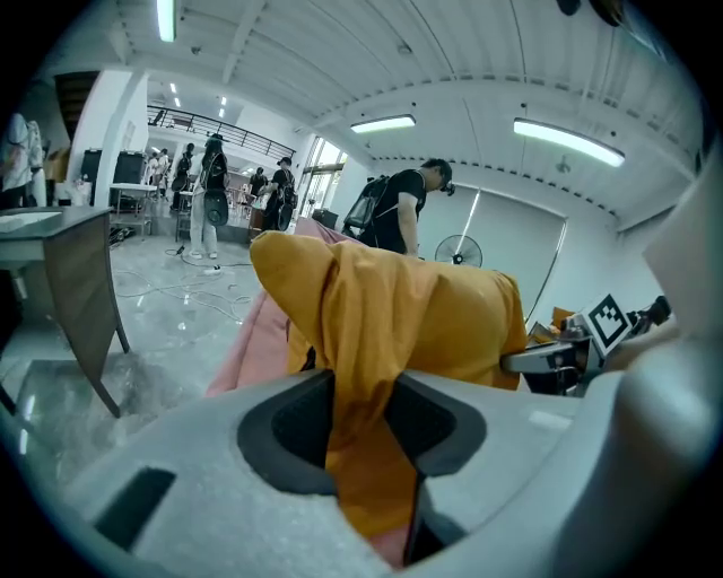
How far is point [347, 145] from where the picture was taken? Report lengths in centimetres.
344.5 centimetres
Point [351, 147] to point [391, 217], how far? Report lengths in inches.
156.1 inches
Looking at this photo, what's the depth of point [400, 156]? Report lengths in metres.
3.507 metres
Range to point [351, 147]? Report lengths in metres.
3.550 metres
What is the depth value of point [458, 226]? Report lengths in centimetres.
317.2 centimetres
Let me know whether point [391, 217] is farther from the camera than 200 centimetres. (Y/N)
N
